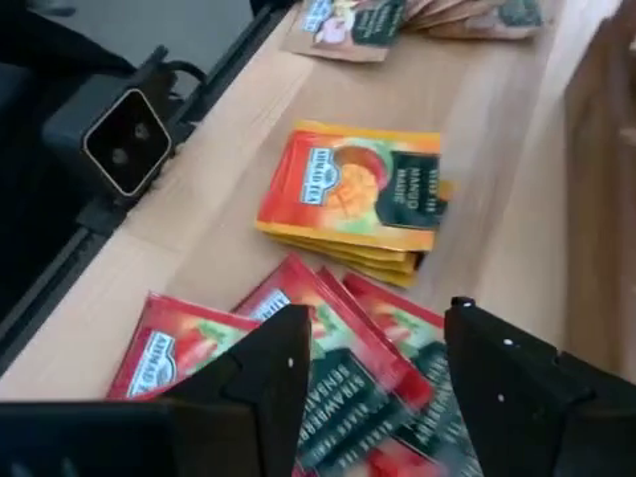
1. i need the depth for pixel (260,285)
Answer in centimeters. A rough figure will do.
Roughly 20 centimeters from the viewpoint.
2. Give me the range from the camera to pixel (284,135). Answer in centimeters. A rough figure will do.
Close to 26 centimeters.
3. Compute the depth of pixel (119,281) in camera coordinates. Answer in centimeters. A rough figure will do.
About 22 centimeters from the camera.
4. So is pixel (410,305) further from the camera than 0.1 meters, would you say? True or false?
True.
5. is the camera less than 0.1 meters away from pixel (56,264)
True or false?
False.
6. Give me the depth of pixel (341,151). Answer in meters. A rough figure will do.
It's about 0.22 meters away.
